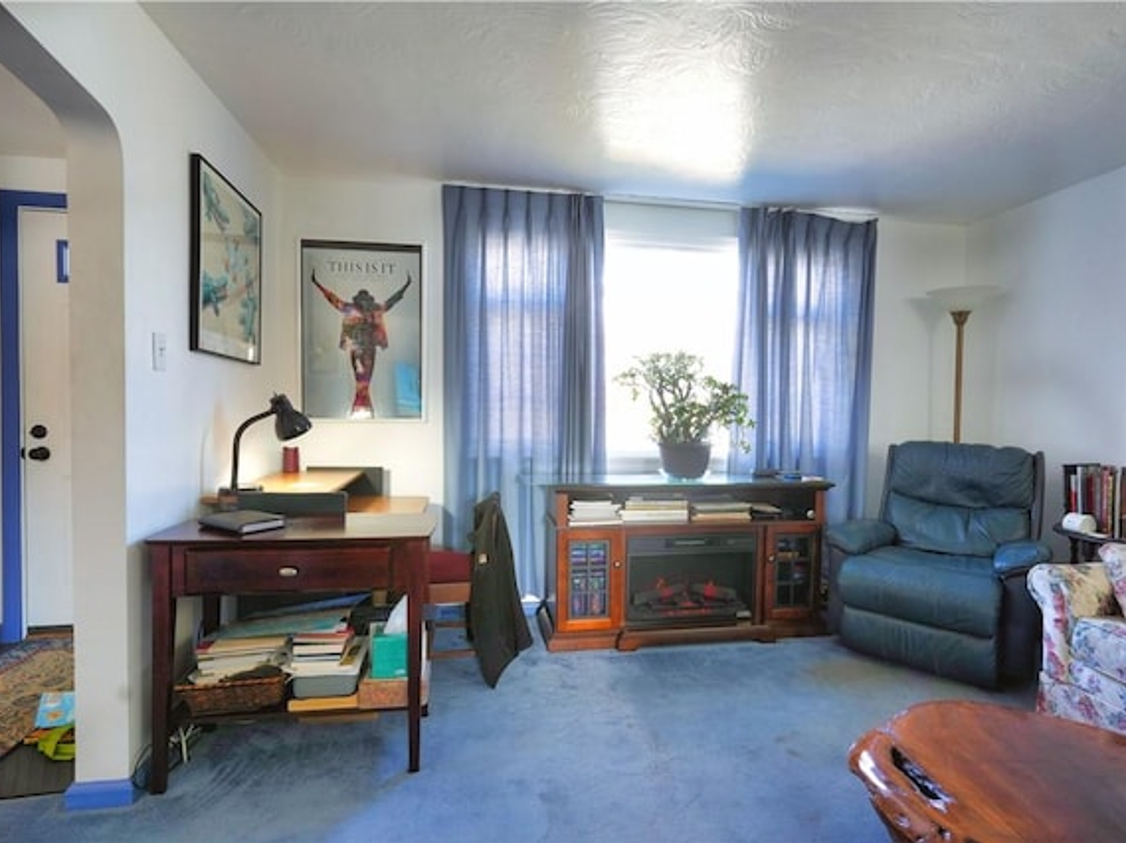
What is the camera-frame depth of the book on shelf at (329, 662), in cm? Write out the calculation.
Edge pixels: (287, 663), (366, 652)
Real size parallel to the image plane ≈ 25.0 cm
Apparent size = √((366 − 287)² + (663 − 652)²) = 80 px
Focal length ≈ 560 px
Distance = focal length × real size / apparent size = 560 × 25.0 / 80 = 175.0 cm
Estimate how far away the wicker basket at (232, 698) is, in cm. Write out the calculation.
Edge pixels: (181, 699), (288, 687)
Real size parallel to the image plane ≈ 32.4 cm
Apparent size = √((288 − 181)² + (699 − 687)²) = 108 px
Distance = focal length × real size / apparent size = 560 × 32.4 / 108 = 168.0 cm
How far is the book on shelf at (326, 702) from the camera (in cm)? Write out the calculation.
Edge pixels: (286, 707), (358, 701)
Real size parallel to the image plane ≈ 22.1 cm
Apparent size = √((358 − 286)² + (707 − 701)²) = 72 px
Distance = focal length × real size / apparent size = 560 × 22.1 / 72 = 171.9 cm
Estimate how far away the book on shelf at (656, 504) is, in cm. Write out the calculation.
Edge pixels: (623, 503), (689, 503)
Real size parallel to the image plane ≈ 33.0 cm
Apparent size = 689 − 623 = 66 px
Distance = focal length × real size / apparent size = 560 × 33.0 / 66 = 280.0 cm
